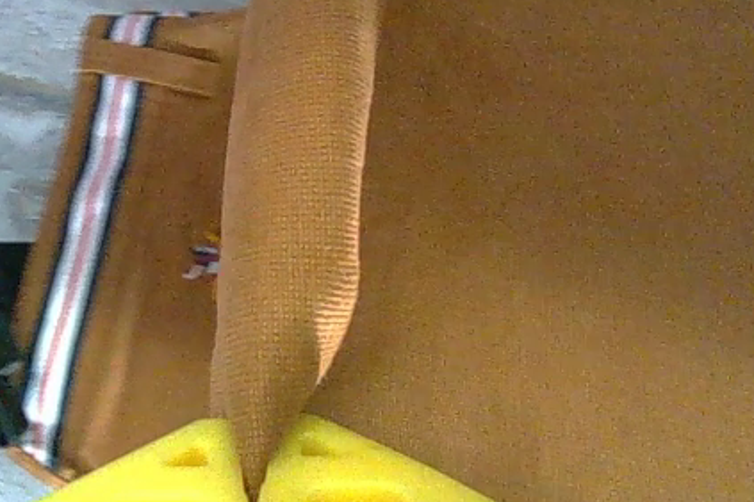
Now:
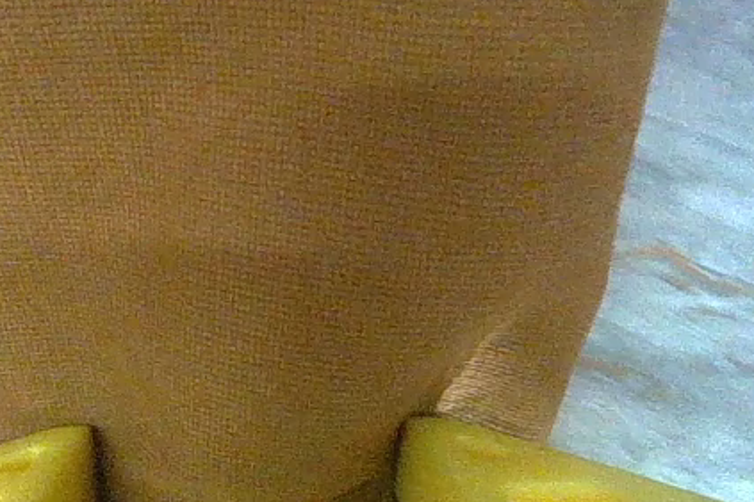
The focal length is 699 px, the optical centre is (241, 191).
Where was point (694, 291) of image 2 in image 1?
out of view
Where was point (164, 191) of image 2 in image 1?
out of view
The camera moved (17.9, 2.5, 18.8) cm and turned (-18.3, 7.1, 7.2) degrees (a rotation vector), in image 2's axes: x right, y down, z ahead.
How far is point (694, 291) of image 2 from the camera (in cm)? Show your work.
Match in image 1: out of view, so can't triangulate
Depth: about 8.2 cm
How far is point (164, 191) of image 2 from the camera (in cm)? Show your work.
Match in image 1: out of view, so can't triangulate
Depth: about 7.7 cm
